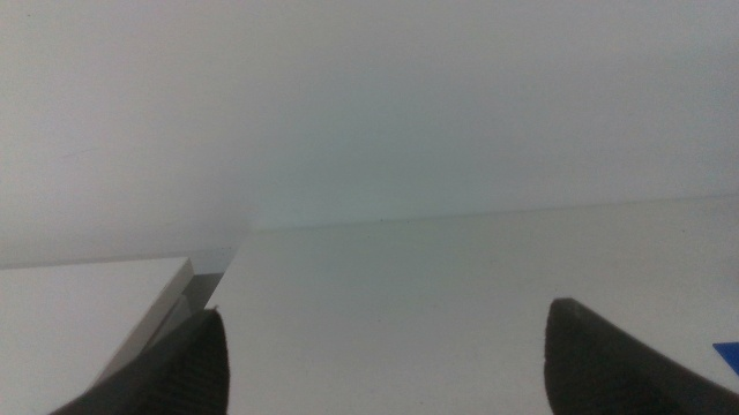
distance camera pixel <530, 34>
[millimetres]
576 mm.
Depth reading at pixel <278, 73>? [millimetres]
602 mm.
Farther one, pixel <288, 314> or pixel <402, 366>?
Pixel <288, 314>.
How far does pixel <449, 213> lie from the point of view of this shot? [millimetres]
669 mm.
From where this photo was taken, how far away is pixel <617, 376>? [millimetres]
88 mm.
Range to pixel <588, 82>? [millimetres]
595 mm.
